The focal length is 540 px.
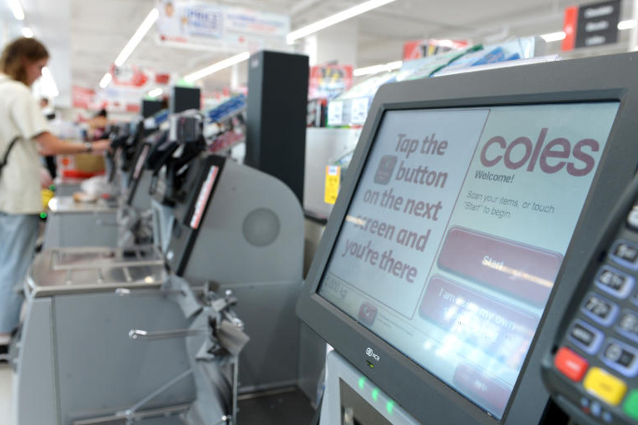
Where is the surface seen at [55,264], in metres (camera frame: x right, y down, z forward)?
(-0.94, 0.19, 1.93)

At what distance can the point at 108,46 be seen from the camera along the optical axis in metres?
16.9

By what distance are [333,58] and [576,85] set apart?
11987mm

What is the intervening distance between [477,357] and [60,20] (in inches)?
506

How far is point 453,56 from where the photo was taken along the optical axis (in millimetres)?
1111

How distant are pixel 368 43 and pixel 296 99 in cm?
1370

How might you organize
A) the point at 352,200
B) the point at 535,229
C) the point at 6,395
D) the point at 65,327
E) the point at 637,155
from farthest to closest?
the point at 6,395 → the point at 65,327 → the point at 352,200 → the point at 535,229 → the point at 637,155

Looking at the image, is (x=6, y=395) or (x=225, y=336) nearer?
(x=225, y=336)

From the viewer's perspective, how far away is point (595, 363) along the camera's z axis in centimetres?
32

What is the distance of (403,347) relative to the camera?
0.57 meters

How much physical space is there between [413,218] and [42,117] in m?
2.83

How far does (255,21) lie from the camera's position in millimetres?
7994

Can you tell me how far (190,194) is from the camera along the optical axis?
143cm

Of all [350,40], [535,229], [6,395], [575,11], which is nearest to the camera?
[535,229]

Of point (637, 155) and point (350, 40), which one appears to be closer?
point (637, 155)

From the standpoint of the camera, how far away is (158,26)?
7609 millimetres

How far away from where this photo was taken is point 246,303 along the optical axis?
177 cm

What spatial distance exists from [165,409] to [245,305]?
0.46 meters

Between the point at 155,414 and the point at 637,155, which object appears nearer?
the point at 637,155

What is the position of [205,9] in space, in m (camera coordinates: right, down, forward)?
(-1.62, -2.89, 7.74)

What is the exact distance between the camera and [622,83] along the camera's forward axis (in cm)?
43

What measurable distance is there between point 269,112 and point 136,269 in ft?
2.45

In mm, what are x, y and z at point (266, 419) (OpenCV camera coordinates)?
(-167, 662, 1699)
